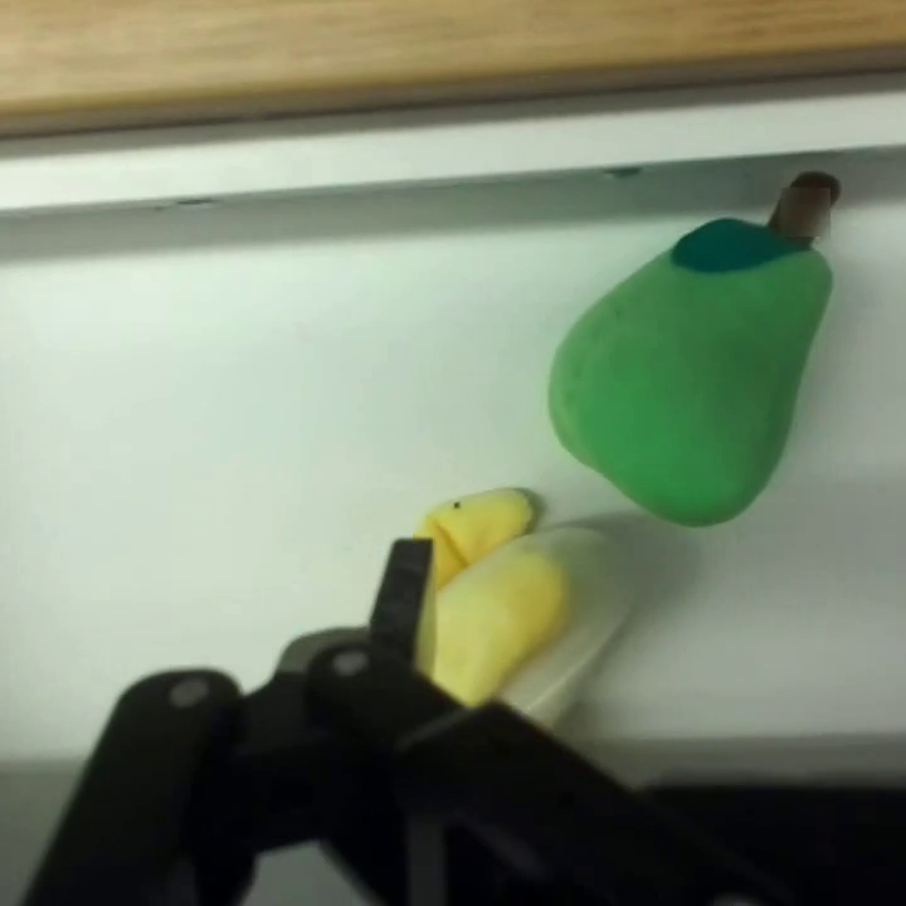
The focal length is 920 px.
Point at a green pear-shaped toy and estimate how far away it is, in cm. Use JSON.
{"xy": [692, 379], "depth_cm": 21.9}
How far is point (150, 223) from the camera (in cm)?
26.7
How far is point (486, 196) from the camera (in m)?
0.261
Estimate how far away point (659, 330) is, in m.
0.225
